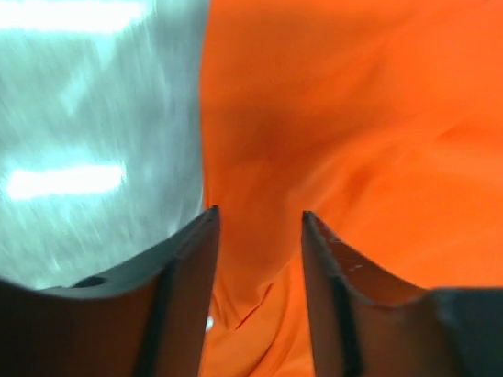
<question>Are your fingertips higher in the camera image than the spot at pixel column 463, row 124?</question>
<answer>no</answer>
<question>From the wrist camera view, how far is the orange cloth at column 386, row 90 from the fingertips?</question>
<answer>roughly 12.5cm</answer>
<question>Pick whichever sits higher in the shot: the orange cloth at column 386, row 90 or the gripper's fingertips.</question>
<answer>the orange cloth at column 386, row 90</answer>
